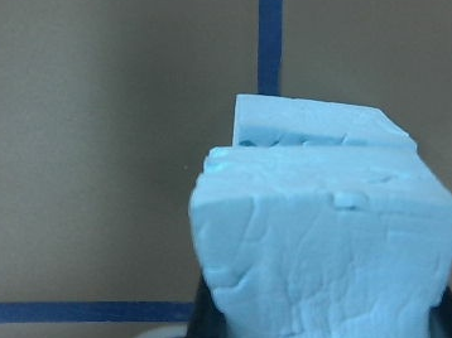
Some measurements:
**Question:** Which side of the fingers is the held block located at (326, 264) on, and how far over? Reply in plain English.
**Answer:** About 0.1 cm to the right.

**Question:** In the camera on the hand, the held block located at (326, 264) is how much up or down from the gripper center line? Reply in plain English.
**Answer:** Estimate: 1.5 cm up.

